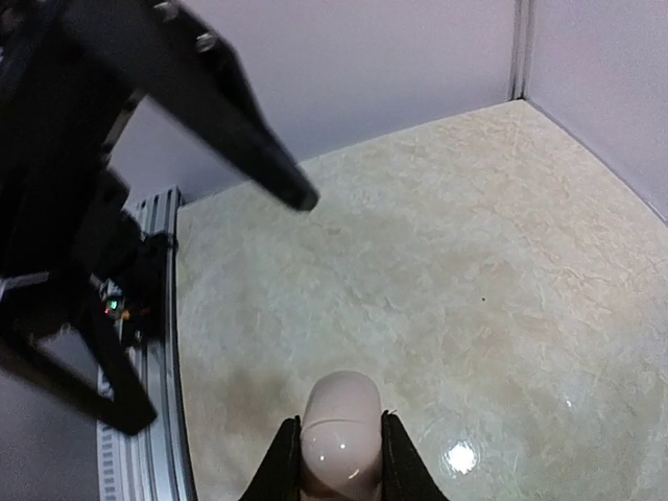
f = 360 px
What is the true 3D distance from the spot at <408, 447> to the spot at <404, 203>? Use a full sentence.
The estimated distance from the spot at <404, 203> to the spot at <408, 447> is 43.5 cm.
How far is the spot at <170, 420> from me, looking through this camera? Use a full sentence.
Looking through the camera, the spot at <170, 420> is about 34.3 cm away.
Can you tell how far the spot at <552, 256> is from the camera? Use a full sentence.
The spot at <552, 256> has a depth from the camera of 38.8 cm.
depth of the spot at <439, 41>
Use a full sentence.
The range from the camera to the spot at <439, 41> is 54.5 cm.
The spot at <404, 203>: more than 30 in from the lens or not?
No
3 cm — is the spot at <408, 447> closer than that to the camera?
No
